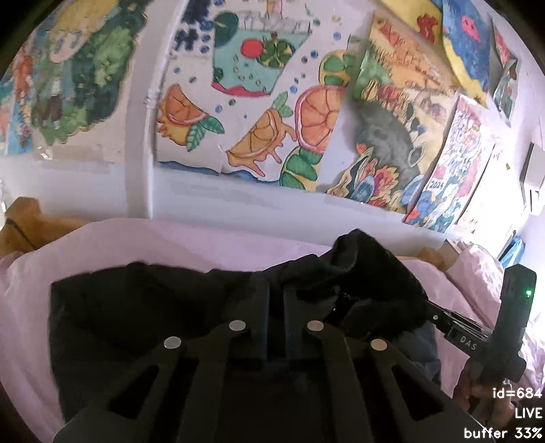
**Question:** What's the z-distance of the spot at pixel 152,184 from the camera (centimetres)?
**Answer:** 29.1 centimeters

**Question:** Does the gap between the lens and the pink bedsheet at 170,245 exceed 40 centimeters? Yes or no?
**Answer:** no

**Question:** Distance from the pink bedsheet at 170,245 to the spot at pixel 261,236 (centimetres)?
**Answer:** 14.3 centimeters

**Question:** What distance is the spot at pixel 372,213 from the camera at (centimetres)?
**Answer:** 41.5 centimeters

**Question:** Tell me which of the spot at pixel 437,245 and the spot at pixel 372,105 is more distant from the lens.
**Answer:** the spot at pixel 437,245

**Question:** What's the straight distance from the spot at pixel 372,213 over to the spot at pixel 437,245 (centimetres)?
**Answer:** 34.5 centimeters

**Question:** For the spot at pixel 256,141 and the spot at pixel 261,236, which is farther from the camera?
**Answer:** the spot at pixel 261,236

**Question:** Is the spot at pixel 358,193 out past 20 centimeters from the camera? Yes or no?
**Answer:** yes

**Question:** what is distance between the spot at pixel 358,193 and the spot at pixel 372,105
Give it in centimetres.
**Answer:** 17.2 centimeters

